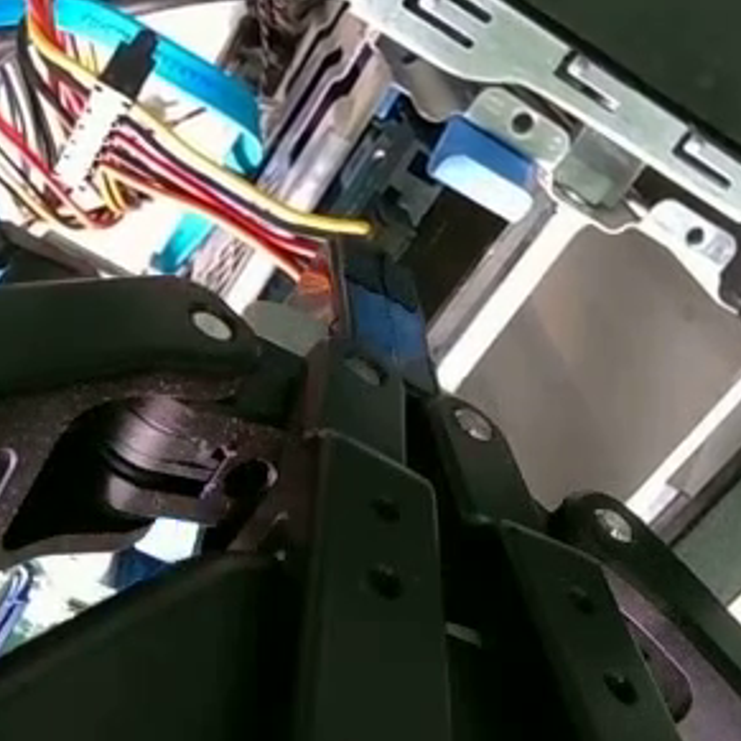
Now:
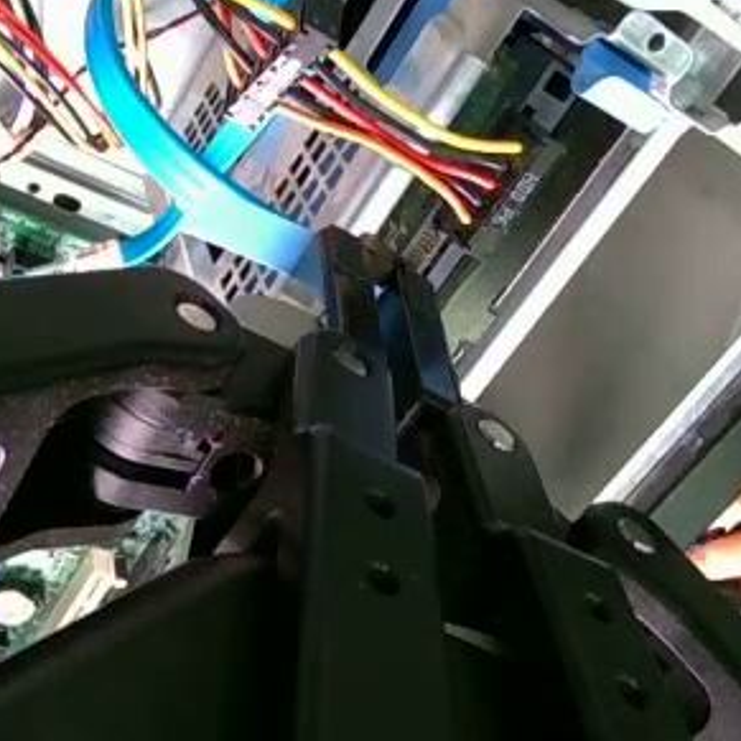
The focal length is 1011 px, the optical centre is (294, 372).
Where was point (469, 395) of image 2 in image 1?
hidden
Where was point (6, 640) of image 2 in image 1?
hidden
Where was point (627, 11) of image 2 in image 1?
[482, 88]
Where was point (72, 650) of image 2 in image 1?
on the gripper
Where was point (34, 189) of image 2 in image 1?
hidden
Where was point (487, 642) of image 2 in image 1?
on the gripper
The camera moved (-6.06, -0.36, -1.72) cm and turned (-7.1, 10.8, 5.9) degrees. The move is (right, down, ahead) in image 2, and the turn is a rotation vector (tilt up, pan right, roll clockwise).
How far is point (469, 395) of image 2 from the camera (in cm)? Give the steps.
In image 1: hidden, so can't triangulate
Estimated depth ≈ 21.1 cm
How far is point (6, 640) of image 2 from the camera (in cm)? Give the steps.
In image 1: hidden, so can't triangulate
Estimated depth ≈ 41.7 cm
